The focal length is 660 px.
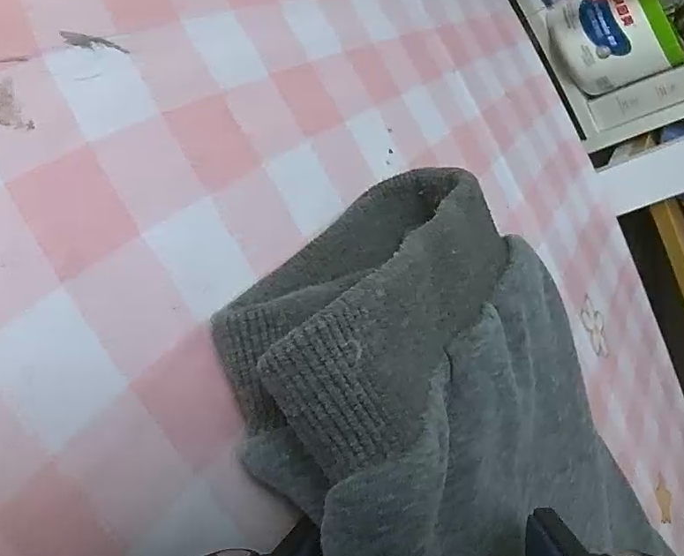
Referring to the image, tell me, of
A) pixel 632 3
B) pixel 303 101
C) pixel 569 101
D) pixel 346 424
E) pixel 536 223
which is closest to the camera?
pixel 346 424

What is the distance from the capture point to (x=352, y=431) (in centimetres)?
13.4

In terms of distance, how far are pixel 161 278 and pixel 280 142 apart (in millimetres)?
69

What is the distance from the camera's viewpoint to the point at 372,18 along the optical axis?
0.908ft

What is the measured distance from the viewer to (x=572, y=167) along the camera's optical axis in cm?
44.3

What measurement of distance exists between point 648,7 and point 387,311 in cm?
46.2

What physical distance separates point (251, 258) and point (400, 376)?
0.06 metres

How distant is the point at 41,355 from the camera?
0.400ft

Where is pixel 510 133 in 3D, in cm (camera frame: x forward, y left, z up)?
(36.5, -9.4, 8.4)

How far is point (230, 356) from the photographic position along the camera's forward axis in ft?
0.51

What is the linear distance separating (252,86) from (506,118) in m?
0.21

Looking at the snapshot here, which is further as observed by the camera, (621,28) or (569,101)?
(569,101)

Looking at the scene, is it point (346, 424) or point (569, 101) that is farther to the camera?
point (569, 101)

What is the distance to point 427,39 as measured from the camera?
316mm

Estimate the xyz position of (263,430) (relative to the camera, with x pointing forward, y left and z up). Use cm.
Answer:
(15.4, 1.9, -3.6)

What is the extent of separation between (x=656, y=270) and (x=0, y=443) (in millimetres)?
582

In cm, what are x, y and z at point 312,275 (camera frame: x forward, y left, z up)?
(18.2, 0.8, 0.1)

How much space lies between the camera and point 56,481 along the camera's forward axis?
0.12 meters

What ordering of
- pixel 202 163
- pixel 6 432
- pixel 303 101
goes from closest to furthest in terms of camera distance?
1. pixel 6 432
2. pixel 202 163
3. pixel 303 101

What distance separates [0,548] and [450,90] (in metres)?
0.28

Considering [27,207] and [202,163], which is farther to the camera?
[202,163]

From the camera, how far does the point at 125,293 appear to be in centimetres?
14.2

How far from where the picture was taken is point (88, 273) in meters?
0.14
